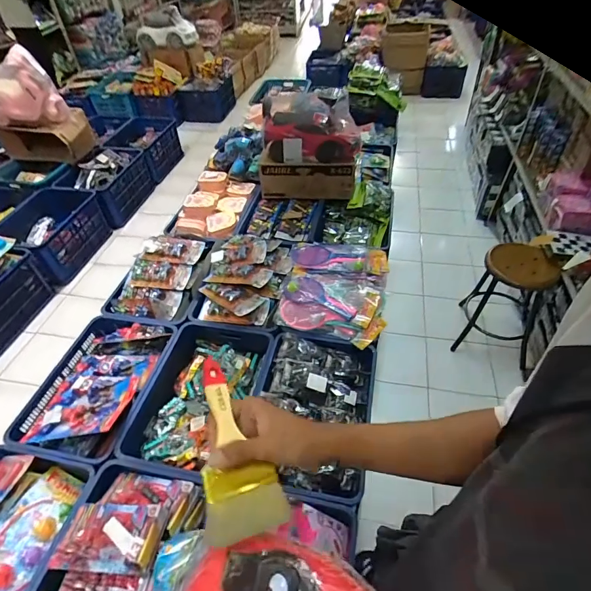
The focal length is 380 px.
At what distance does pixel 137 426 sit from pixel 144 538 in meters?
0.45

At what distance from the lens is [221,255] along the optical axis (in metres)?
1.84

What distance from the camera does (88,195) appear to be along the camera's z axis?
2.41m

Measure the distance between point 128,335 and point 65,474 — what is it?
21.49 inches

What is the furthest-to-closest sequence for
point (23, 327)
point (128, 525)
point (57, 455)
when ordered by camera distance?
point (23, 327) > point (57, 455) > point (128, 525)

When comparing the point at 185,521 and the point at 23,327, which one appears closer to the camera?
the point at 185,521

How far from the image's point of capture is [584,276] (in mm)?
1432

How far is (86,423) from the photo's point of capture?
1295 millimetres

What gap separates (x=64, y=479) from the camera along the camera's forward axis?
127.2 centimetres

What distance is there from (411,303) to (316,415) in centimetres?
97.6

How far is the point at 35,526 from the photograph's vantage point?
1146 mm

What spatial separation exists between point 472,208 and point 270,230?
1.34 metres

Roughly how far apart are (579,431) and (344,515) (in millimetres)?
1070

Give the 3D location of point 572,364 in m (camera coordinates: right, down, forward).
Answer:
(0.189, 0.047, 0.261)

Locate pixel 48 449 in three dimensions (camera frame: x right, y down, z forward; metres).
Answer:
(-0.818, 0.512, 1.273)

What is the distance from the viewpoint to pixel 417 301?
204.0 cm

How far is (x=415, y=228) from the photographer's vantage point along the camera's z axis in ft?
7.97

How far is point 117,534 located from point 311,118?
187.3cm

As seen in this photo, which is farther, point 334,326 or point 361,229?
point 361,229

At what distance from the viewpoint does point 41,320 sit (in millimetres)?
2061

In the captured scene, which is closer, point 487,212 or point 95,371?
point 95,371

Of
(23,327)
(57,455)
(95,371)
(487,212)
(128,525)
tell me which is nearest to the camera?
(128,525)

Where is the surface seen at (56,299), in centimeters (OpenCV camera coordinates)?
(-133.5, 2.0, 214.6)
